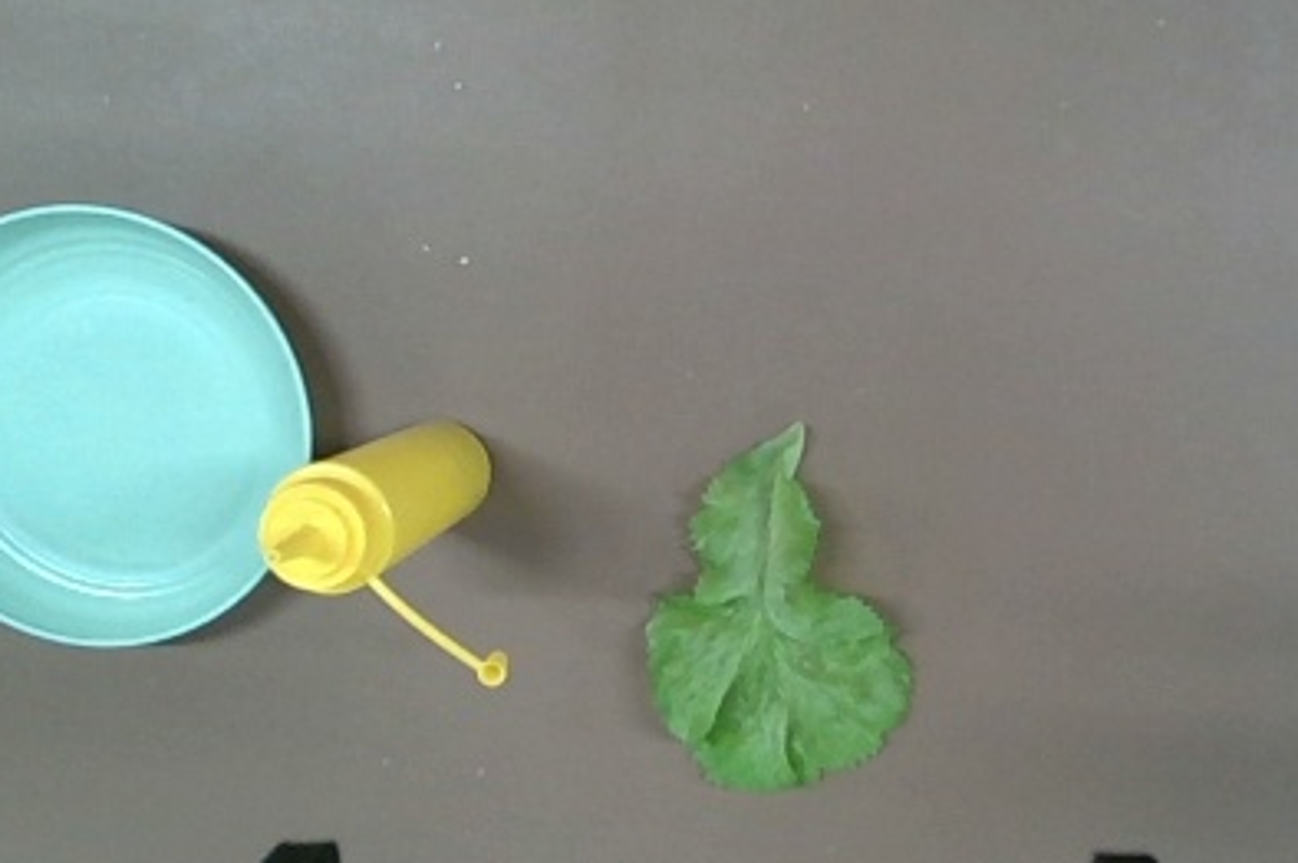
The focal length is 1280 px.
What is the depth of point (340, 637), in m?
0.600
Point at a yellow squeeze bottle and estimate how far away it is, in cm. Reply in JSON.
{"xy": [354, 512], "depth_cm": 44.1}
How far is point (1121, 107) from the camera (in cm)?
56.5
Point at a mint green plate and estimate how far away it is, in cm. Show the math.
Location: (90, 419)
Edge pixels: (7, 620), (161, 224)
Size in pixels = √((161 - 7)² + (620 - 224)²) = 425 px
Actual size ≈ 19.6 cm
Depth = focal length × actual size / size in pixels = 1280 × 19.6 / 425 = 59.0 cm
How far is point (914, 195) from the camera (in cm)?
57.1
